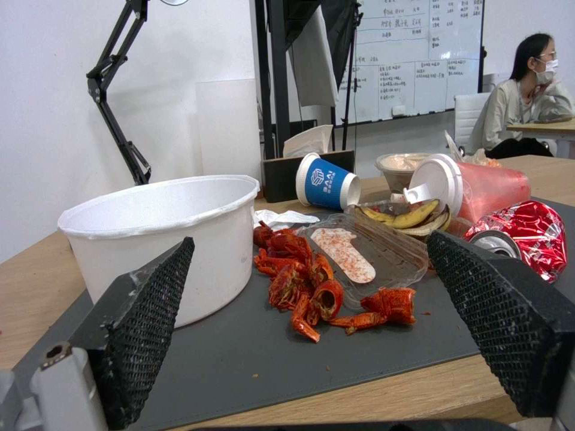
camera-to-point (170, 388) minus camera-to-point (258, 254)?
-21.1 cm.
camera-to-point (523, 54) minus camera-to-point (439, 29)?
-73.3 cm.
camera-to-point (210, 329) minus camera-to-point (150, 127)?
-46.4 cm.
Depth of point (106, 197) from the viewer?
38.0 cm.
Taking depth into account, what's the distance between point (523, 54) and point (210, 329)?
239.7 cm.
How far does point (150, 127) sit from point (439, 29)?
274.5 cm.
